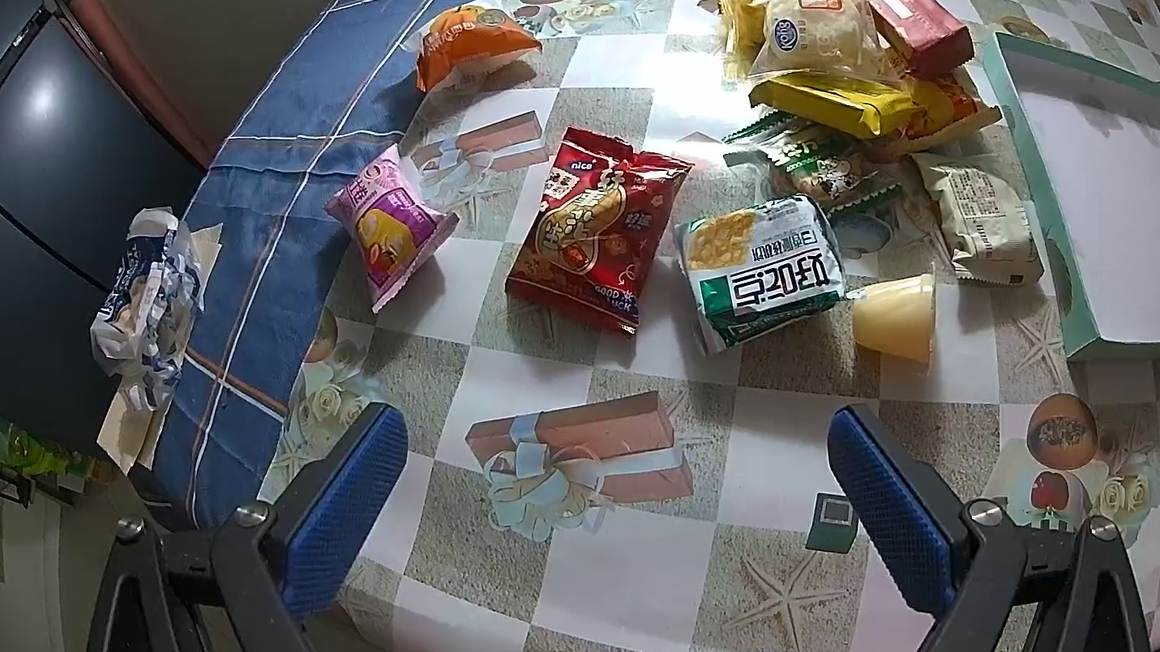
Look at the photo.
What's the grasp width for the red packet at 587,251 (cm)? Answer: 5.9 cm
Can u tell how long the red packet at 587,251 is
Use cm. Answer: 8.9 cm
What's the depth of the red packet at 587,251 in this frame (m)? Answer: 0.230 m
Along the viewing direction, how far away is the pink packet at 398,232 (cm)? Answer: 24.9 cm
